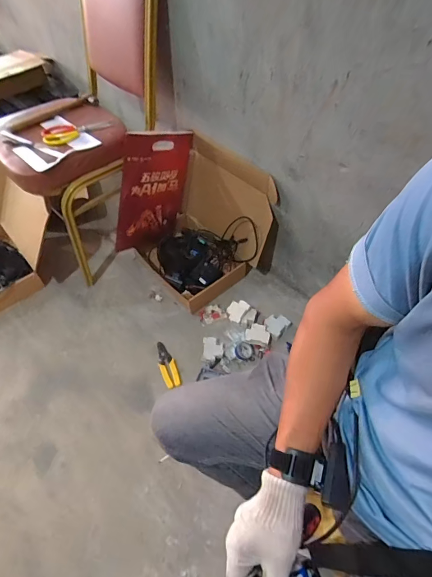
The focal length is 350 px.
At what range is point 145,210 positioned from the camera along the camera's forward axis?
127.5 centimetres

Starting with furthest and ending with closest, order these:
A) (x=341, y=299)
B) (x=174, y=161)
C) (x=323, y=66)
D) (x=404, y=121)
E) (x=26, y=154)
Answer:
(x=174, y=161) → (x=26, y=154) → (x=323, y=66) → (x=404, y=121) → (x=341, y=299)

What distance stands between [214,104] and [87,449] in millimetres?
1054

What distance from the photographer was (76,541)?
0.851m

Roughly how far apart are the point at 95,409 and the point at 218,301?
520mm

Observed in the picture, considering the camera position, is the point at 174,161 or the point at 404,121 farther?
the point at 174,161

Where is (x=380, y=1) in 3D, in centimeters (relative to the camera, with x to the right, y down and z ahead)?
(25.0, -43.7, 53.5)

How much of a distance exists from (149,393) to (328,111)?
34.73 inches

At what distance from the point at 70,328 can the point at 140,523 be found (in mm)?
659

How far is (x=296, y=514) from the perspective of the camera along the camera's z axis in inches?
15.91

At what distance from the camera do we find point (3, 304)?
1269mm

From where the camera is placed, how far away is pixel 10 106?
1.751m

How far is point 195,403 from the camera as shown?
605mm

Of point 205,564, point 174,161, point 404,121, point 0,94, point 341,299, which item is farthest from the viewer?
point 0,94

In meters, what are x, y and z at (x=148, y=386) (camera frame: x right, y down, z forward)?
(-0.208, 0.299, 1.074)

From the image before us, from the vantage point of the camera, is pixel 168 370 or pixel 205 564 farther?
pixel 168 370

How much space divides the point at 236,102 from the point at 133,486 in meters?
1.072

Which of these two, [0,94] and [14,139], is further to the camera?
[0,94]

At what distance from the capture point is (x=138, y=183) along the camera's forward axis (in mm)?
1193

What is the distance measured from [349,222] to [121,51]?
99.7cm

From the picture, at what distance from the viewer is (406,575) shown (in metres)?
0.392

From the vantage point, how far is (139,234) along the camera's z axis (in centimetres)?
132.5

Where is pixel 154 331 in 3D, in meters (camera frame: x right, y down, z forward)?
(-0.210, 0.147, 1.201)
